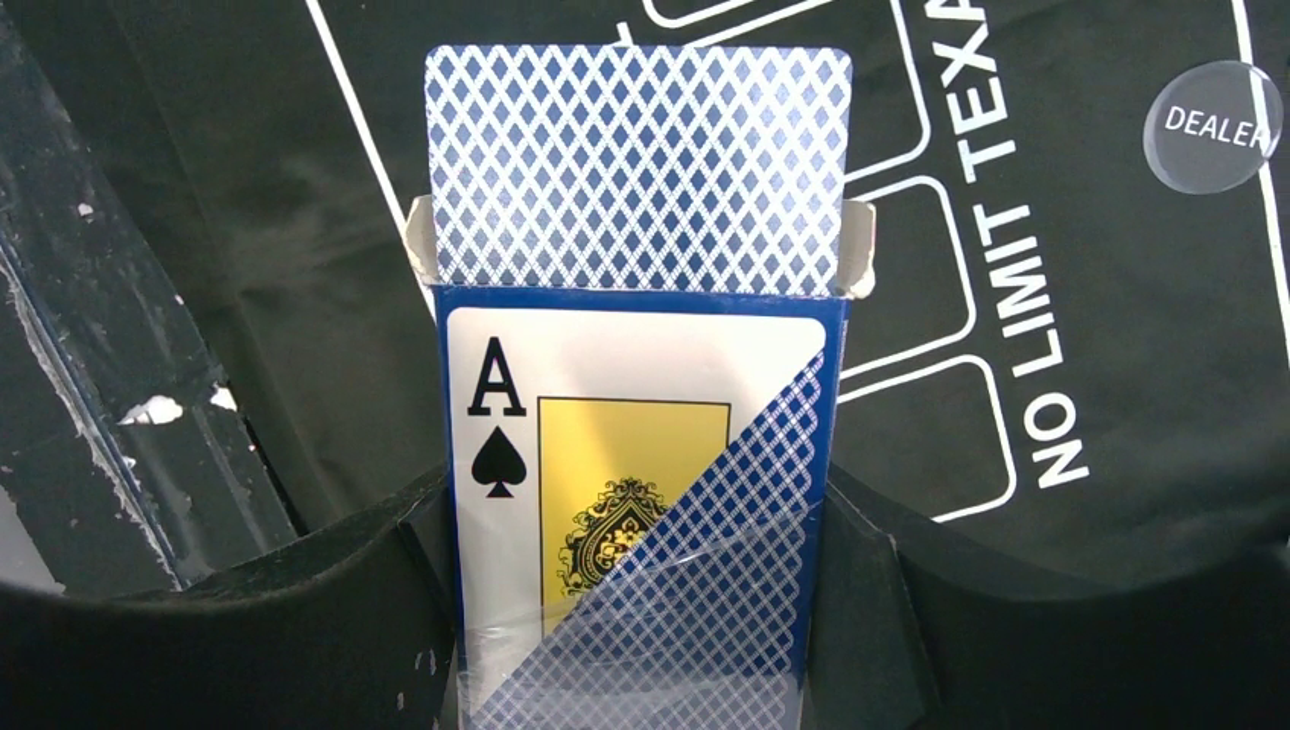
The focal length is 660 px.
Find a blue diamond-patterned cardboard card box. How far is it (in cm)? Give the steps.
Location: (638, 250)
Endpoints: (444, 387), (835, 387)
Span in pixels = 835 - 444 = 391 px
Real span: about 6.3 cm
Distance from the camera = focal length * real span / span in pixels = 660 * 6.3 / 391 = 10.6 cm
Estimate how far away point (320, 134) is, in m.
0.270
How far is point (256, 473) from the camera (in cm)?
30.4
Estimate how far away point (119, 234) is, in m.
0.282
